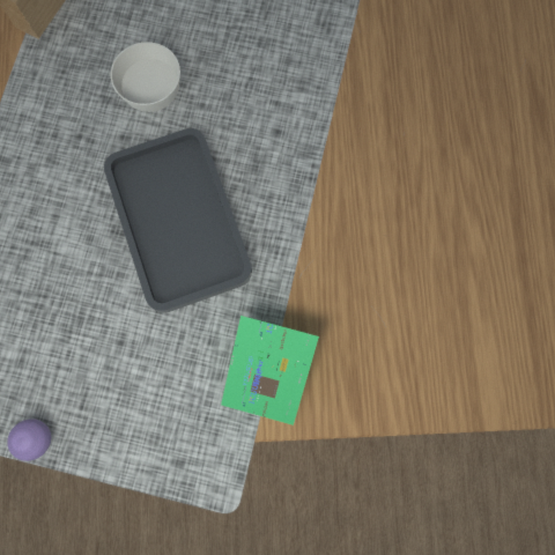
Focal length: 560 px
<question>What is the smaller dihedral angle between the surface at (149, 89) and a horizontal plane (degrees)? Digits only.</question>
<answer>0</answer>
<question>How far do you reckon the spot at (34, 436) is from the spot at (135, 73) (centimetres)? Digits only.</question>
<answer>35</answer>
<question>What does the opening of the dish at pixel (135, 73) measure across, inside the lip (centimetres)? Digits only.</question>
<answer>6</answer>
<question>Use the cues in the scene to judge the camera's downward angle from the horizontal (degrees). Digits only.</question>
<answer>78</answer>
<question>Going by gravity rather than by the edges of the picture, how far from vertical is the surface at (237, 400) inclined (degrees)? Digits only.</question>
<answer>57</answer>
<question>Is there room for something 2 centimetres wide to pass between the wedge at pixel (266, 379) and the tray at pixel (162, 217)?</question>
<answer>Yes</answer>
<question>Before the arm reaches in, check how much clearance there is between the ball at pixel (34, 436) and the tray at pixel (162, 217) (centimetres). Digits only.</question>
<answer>13</answer>
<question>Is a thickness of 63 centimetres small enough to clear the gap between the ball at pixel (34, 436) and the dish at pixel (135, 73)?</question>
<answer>No</answer>
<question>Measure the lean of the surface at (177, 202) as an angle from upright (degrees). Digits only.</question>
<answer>90</answer>
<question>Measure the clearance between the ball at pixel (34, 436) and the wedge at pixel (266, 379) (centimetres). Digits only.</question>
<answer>15</answer>
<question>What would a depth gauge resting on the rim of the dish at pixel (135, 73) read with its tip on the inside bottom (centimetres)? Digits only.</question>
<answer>2</answer>
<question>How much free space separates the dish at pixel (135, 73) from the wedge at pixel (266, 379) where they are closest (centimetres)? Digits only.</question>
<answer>22</answer>
